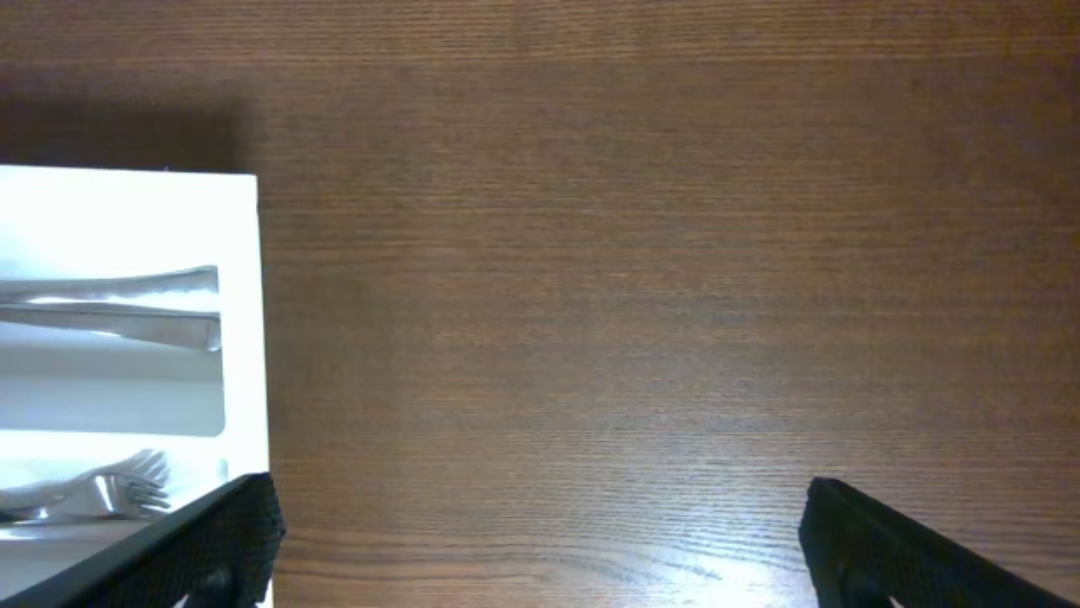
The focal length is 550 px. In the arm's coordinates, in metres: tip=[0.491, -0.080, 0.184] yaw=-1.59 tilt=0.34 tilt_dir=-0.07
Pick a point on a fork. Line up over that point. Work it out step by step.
Fork: pixel (110, 495)
Where the gripper would land: (529, 335)
Offset right in the image ≈ -0.222 m
Offset up in the image ≈ -0.088 m
Image right, in the arm's axes = (cos(yaw), sin(yaw)) = (cos(-1.59), sin(-1.59)) = (-0.019, -1.000)
Image up, in the arm's axes = (-sin(yaw), cos(yaw)) = (1.000, -0.019)
Move = offset right * image right + offset up * image up = -0.222 * (-0.019, -1.000) + (-0.088) * (1.000, -0.019) = (-0.084, 0.224) m
Target = tip + move = (0.491, -0.080) + (-0.084, 0.224) = (0.407, 0.144) m
Length of the move = sqrt((-0.084)^2 + 0.224^2) = 0.239 m
Already lined up (within 0.02 m)? 0.239 >= 0.02, so no
